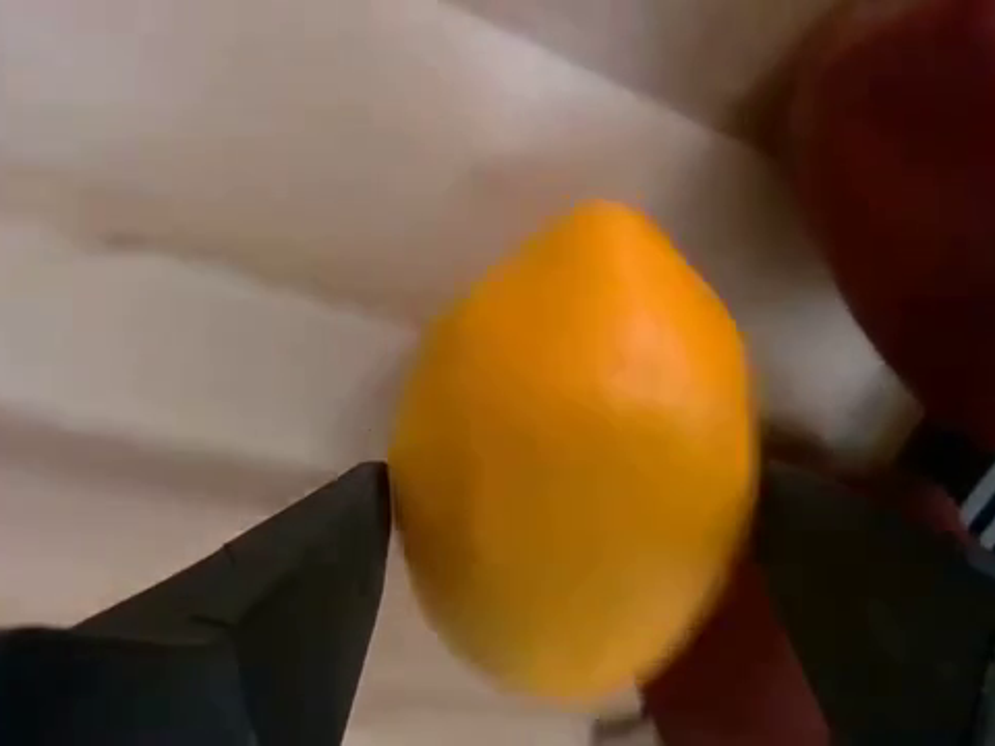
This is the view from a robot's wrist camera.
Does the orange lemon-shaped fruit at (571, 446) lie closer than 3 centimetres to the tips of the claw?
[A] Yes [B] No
A
